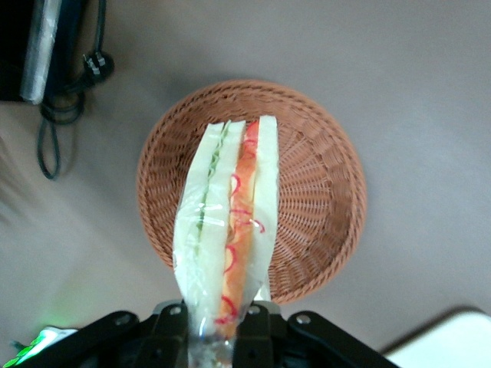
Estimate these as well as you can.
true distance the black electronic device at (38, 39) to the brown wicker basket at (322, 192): 37.7 cm
